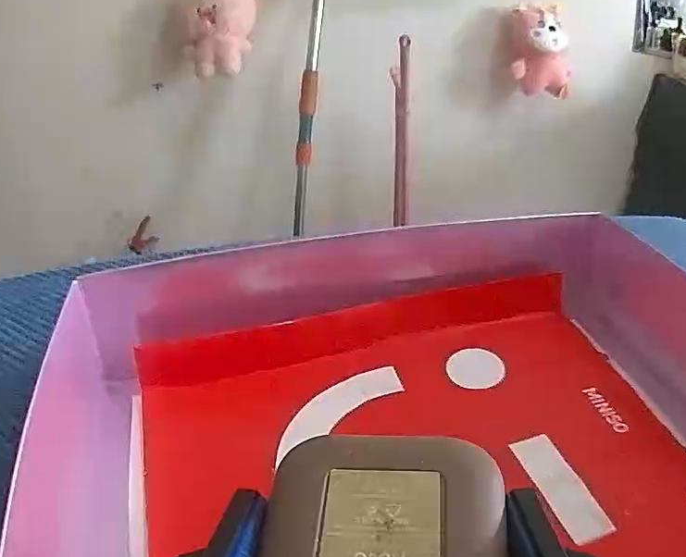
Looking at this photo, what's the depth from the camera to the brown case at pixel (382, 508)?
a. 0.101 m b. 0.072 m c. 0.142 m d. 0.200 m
a.
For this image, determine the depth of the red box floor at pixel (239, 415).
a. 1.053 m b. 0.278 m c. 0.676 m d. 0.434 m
b.
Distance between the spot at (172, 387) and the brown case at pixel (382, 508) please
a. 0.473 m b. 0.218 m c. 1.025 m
b.
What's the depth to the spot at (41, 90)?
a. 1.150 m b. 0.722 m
a.
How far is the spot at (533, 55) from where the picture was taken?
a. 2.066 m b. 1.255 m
b.
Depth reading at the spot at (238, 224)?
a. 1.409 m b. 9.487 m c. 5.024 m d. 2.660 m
a.
